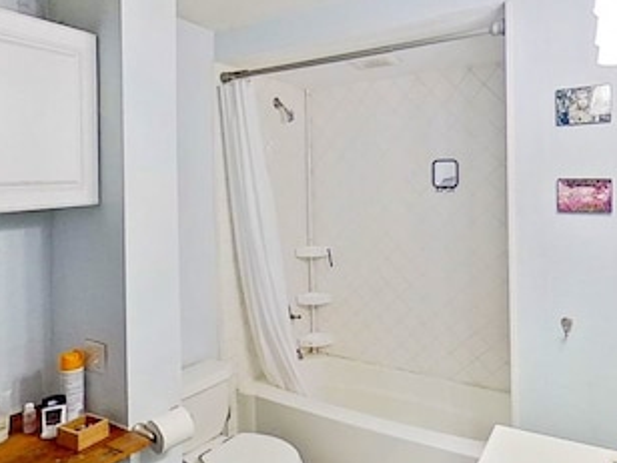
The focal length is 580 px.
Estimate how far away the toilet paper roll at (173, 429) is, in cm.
206.1
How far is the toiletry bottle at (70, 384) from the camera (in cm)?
203.3
